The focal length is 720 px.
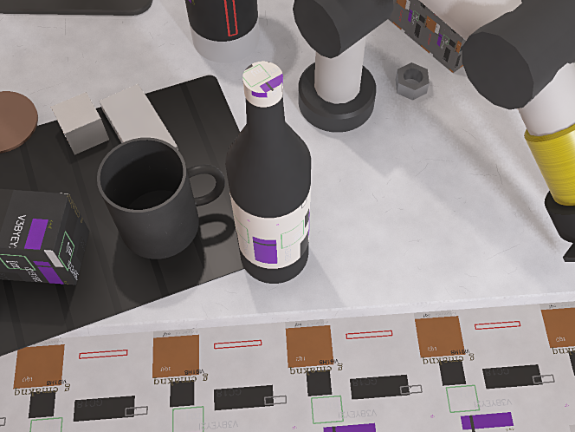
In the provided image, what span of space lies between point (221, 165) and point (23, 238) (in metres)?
0.241

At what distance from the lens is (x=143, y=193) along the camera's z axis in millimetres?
833

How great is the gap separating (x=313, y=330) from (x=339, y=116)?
78.8cm

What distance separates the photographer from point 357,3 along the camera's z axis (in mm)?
727

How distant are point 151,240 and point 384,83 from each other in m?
0.364

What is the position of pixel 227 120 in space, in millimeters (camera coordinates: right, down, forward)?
(-74, -117, 890)

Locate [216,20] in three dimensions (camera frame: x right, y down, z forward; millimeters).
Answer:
(-84, -234, 868)

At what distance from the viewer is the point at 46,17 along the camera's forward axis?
0.975 metres

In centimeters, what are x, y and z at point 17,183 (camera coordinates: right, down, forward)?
(-31.2, -3.8, 85.0)

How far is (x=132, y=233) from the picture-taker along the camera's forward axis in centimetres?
75.4

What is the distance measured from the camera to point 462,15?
0.588m

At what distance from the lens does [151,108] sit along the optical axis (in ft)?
2.863

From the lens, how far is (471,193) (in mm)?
839

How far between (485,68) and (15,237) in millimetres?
473

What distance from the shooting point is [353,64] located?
804mm

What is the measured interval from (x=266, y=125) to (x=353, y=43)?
0.235 m

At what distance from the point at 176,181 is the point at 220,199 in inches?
2.23

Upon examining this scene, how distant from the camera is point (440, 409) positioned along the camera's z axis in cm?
146.7
